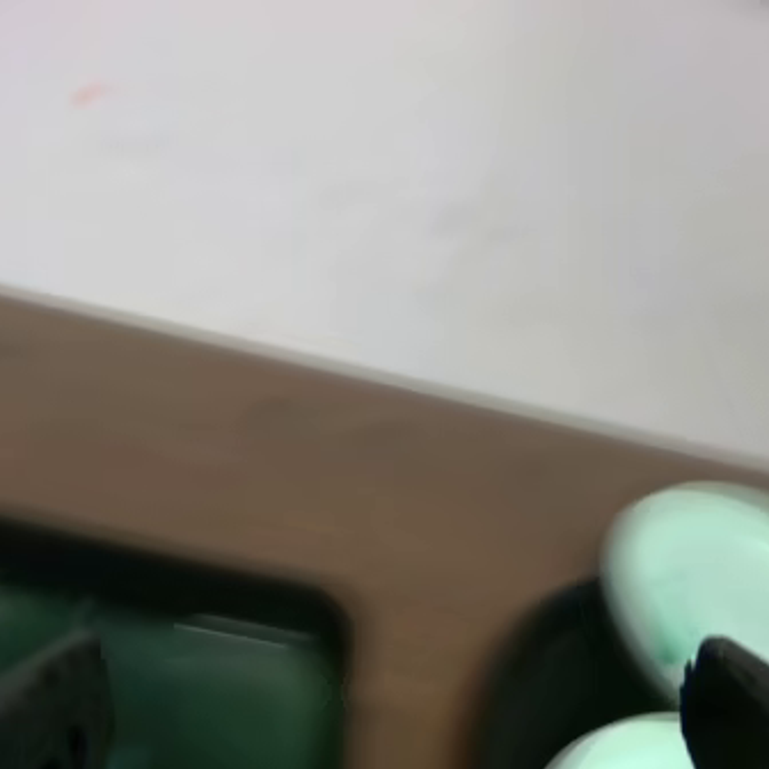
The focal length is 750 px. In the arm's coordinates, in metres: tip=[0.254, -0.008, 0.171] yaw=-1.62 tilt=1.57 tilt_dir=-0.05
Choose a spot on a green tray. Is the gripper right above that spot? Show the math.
Green tray: pixel (191, 710)
Where the gripper would land: below the image
Error right in the image ≈ -0.036 m
Error up in the image ≈ 0.141 m
Image right, in the arm's axes = (cos(yaw), sin(yaw)) = (cos(-1.62), sin(-1.62)) = (-0.049, -0.999)
Image up, in the arm's axes = (-sin(yaw), cos(yaw)) = (0.999, -0.049)
Move = error right × image right + error up × image up = -0.036 × (-0.049, -0.999) + 0.141 × (0.999, -0.049) = (0.143, 0.029) m
Target = tip + move = (0.254, -0.008) + (0.143, 0.029) = (0.397, 0.021) m
Length of the move = √(0.143² + 0.029²) = 0.146 m
Lined up (within 0.02 m)? 0.146 ≥ 0.02, so no
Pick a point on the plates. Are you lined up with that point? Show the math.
Plates: pixel (760, 598)
Where the gripper would land: below the image
Error right in the image ≈ 0.262 m
Error up in the image ≈ 0.270 m
Image right, in the arm's axes = (cos(yaw), sin(yaw)) = (cos(-1.62), sin(-1.62)) = (-0.049, -0.999)
Image up, in the arm's axes = (-sin(yaw), cos(yaw)) = (0.999, -0.049)
Move = error right × image right + error up × image up = 0.262 × (-0.049, -0.999) + 0.270 × (0.999, -0.049) = (0.257, -0.275) m
Target = tip + move = (0.254, -0.008) + (0.257, -0.275) = (0.511, -0.283) m
Length of the move = √(0.257² + (-0.275)²) = 0.376 m
Lined up (within 0.02 m)? 0.376 ≥ 0.02, so no
